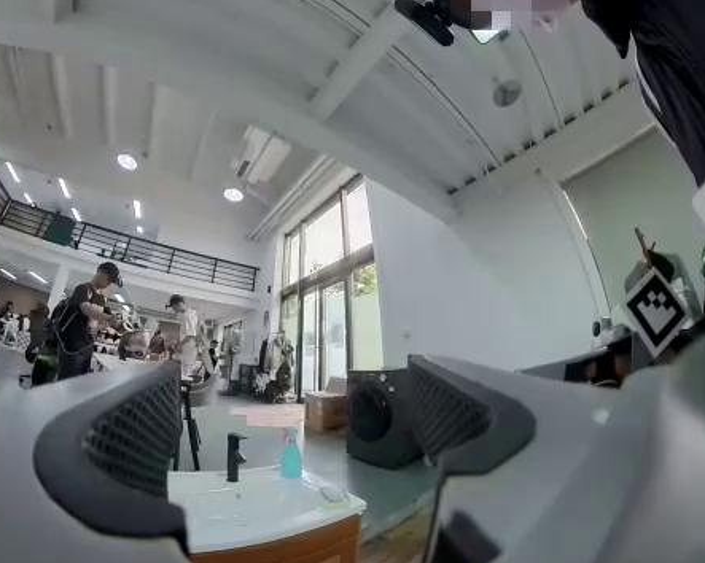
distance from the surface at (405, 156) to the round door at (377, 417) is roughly 2.42 meters
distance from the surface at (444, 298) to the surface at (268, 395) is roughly 4.22 meters
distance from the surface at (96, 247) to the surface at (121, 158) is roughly 2.39 meters
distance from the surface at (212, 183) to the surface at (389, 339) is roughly 6.21 meters
